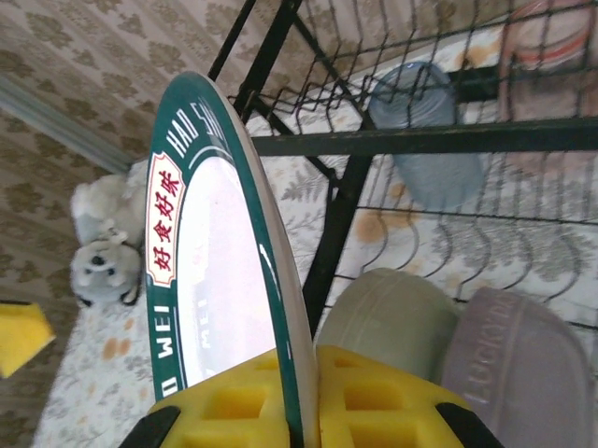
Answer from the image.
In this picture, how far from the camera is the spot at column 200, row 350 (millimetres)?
198 millimetres
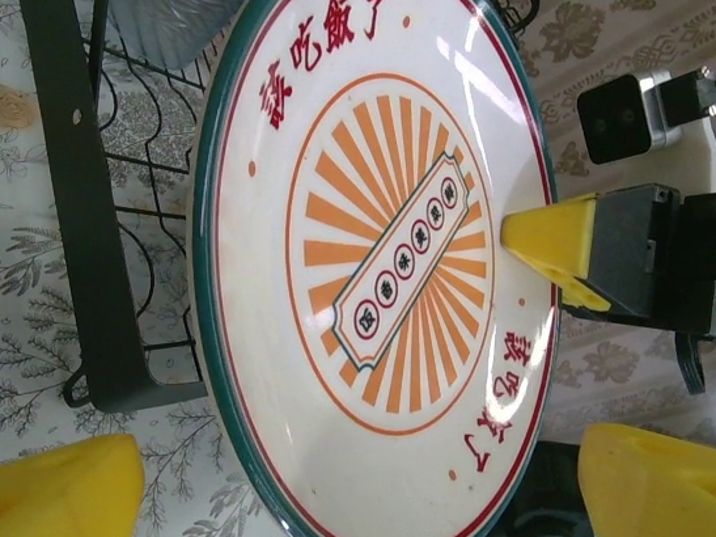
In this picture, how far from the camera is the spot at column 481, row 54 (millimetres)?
200 millimetres
